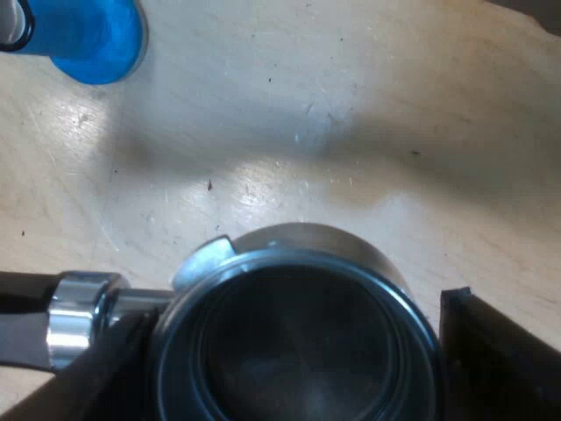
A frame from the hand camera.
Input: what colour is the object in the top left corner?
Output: It's mostly bright blue.
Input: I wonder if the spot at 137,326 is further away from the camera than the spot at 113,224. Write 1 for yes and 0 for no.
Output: 0
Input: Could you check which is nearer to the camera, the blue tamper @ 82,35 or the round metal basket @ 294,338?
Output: the round metal basket
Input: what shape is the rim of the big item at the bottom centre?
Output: The rim is round.
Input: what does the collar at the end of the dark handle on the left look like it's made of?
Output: Shiny metal, probably chrome
